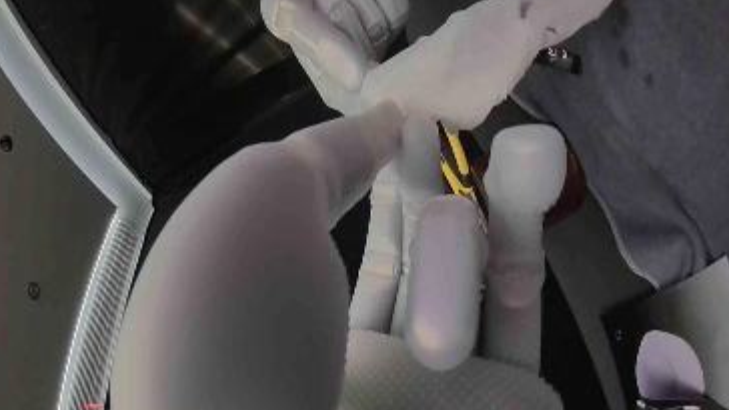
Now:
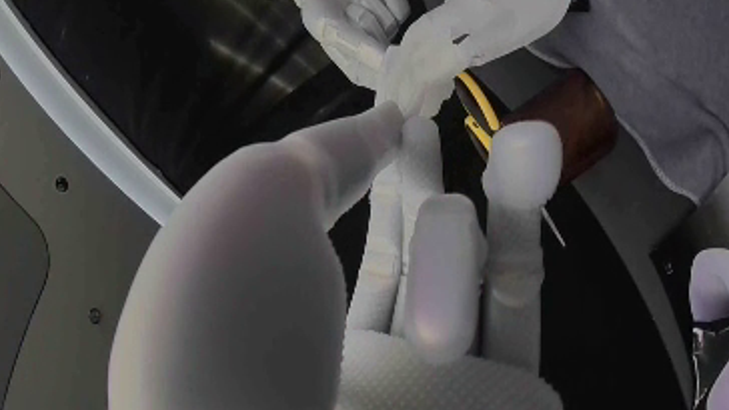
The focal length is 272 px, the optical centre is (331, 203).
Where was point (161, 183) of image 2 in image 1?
[111, 152]
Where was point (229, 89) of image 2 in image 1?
[190, 64]
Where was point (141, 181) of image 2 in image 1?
[90, 148]
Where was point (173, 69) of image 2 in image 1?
[133, 34]
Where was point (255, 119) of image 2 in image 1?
[213, 99]
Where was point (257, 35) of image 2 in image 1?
[225, 12]
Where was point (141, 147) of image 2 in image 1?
[93, 111]
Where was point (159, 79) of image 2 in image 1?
[118, 42]
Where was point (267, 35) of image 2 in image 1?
[238, 11]
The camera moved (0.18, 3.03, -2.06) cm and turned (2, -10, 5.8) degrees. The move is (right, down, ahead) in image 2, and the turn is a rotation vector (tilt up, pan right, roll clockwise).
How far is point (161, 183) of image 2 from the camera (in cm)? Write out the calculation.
Same point in image 1: (111, 152)
Lens distortion: too large to triangulate
Depth by eye ≈ 132.4 cm
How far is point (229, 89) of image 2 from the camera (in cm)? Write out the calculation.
Same point in image 1: (190, 64)
Lens distortion: too large to triangulate
Depth by eye ≈ 107.6 cm
